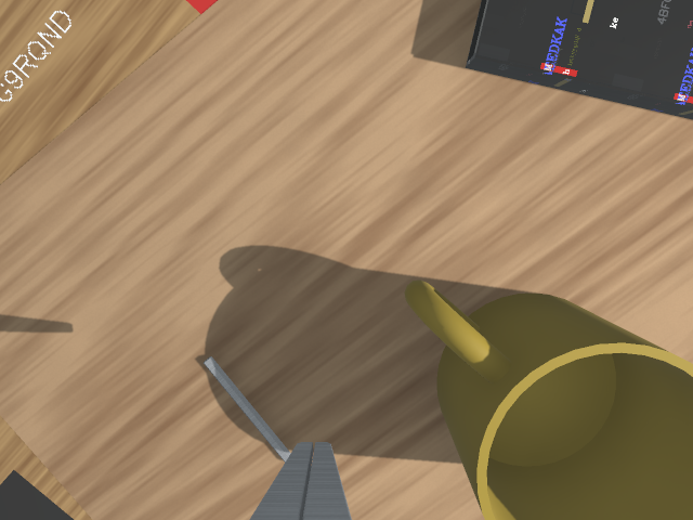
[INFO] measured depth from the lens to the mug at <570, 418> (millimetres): 246
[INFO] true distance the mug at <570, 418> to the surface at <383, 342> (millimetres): 88
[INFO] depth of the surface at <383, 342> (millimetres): 247
